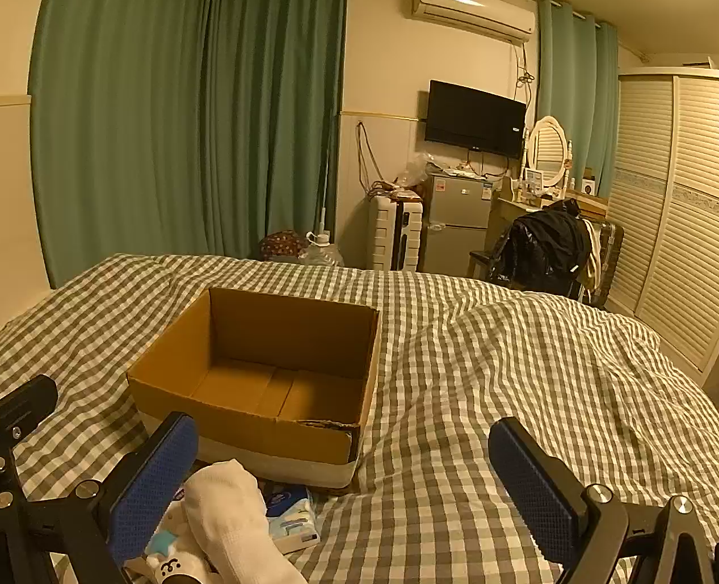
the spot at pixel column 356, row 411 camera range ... 40 cm
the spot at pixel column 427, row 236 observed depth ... 205 cm
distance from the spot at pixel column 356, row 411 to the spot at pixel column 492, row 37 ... 269 cm
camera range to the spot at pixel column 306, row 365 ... 45 cm
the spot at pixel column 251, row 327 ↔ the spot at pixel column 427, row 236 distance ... 175 cm
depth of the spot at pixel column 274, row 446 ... 26 cm
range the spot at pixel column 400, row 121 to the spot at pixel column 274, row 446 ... 229 cm
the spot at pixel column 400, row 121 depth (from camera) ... 214 cm
